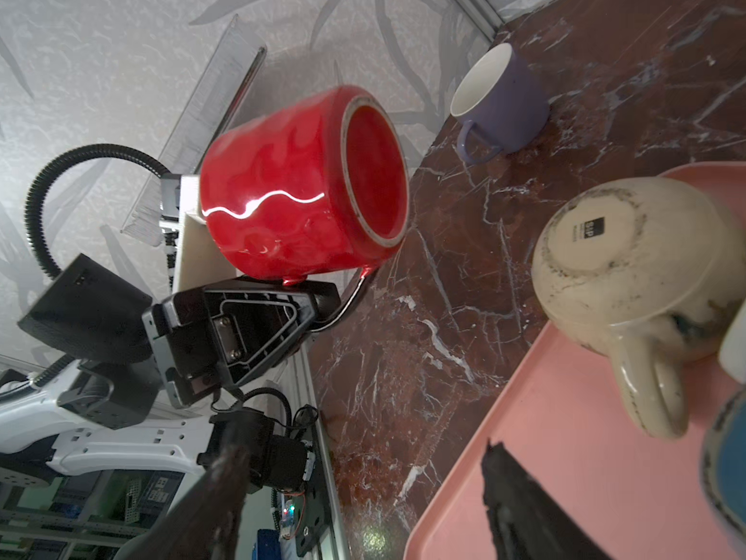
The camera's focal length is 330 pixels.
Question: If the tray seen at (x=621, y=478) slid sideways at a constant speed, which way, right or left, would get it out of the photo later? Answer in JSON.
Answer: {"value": "left"}

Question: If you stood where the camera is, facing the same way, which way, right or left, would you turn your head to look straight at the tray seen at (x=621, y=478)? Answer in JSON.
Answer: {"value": "right"}

